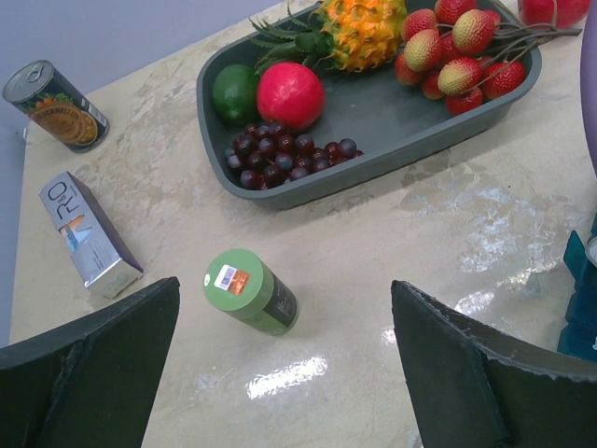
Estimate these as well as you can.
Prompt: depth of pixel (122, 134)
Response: It's 54.5cm away.

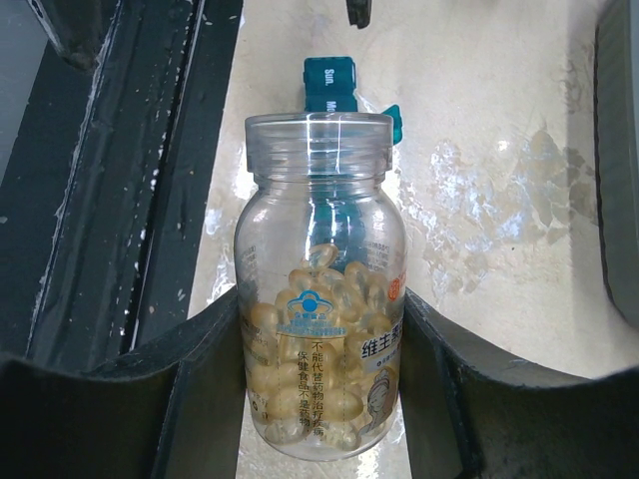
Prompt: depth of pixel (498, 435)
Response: It's 6.0cm away.

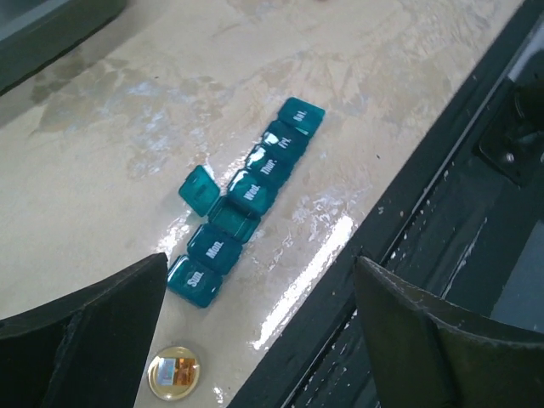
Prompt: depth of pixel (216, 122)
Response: It's 31.4cm away.

